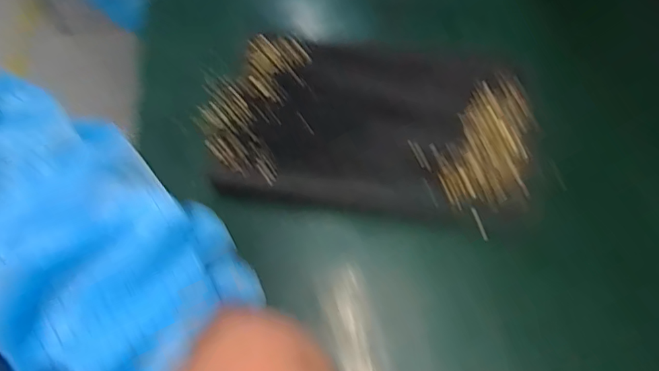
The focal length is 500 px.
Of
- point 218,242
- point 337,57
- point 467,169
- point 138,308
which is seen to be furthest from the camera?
point 337,57

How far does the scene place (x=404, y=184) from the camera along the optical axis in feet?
1.23

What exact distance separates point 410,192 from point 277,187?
0.10 metres

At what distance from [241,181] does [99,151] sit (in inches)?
5.32

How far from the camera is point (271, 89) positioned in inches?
16.51

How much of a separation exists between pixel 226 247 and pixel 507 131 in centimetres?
25.6

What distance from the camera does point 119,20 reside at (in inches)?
32.88

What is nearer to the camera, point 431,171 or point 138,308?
point 138,308

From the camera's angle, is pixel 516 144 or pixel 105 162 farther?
pixel 516 144

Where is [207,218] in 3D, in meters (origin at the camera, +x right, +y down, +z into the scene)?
(-0.059, 0.016, 0.241)

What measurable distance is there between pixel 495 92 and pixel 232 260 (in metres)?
0.27

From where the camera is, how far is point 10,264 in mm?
197

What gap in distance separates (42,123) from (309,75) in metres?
0.23

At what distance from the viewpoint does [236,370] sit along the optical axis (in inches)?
7.59

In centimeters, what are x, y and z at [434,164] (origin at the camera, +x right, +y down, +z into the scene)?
(8.0, -1.6, 37.8)

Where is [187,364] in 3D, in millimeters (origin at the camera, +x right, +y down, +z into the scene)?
(-54, 69, 191)

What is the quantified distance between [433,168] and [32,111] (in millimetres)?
262

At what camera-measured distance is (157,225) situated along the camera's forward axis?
20.9cm

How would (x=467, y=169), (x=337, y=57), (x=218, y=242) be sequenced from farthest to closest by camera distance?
(x=337, y=57)
(x=467, y=169)
(x=218, y=242)

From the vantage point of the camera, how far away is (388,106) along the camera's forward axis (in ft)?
1.30

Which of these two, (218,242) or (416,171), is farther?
(416,171)

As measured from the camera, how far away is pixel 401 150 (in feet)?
1.25

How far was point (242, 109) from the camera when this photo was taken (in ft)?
1.32
